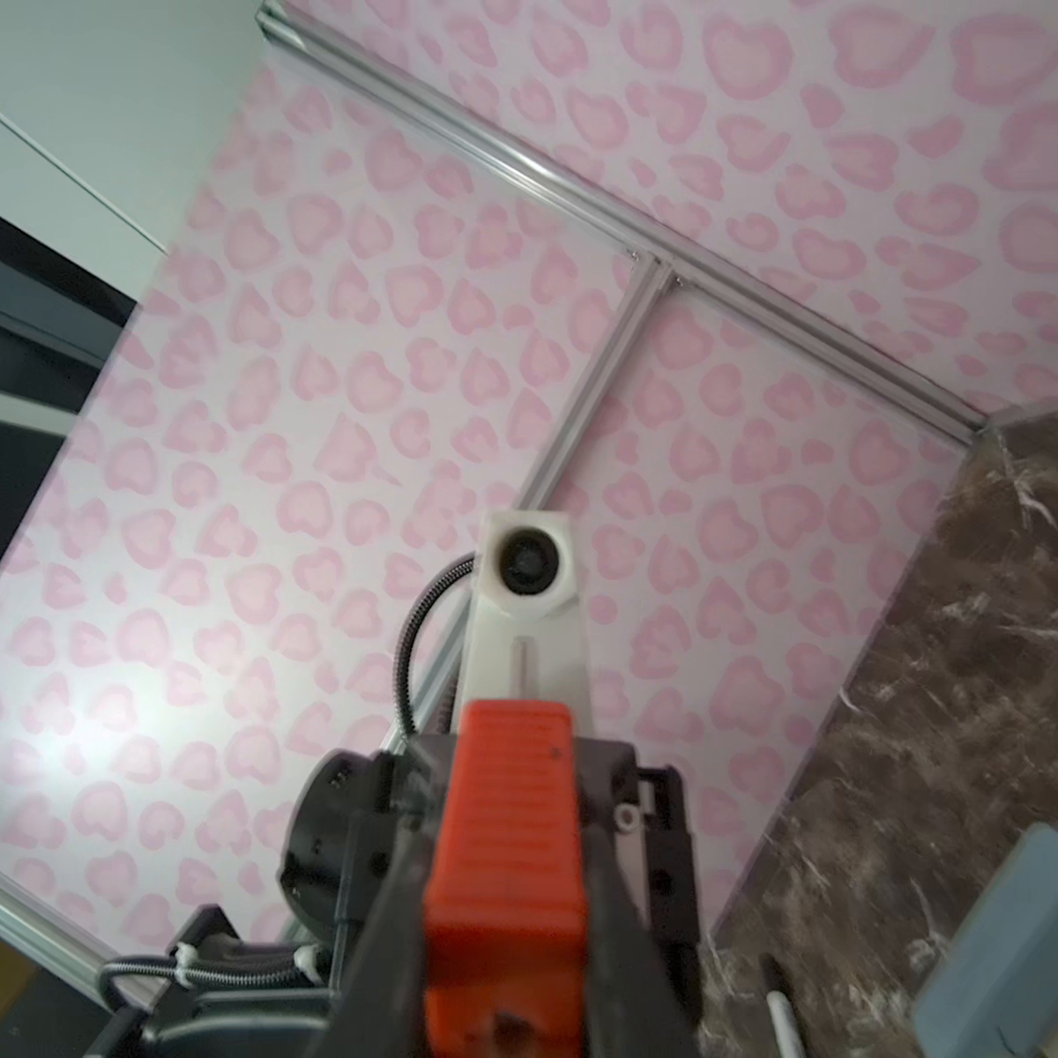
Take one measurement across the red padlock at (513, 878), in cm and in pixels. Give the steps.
Real size ≈ 1.9 cm
Edge pixels: (430, 878), (584, 878)
Size in the image = 584 − 430 = 154 px
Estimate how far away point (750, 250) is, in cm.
64.7
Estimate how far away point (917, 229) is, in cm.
50.5
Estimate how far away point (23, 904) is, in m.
0.714
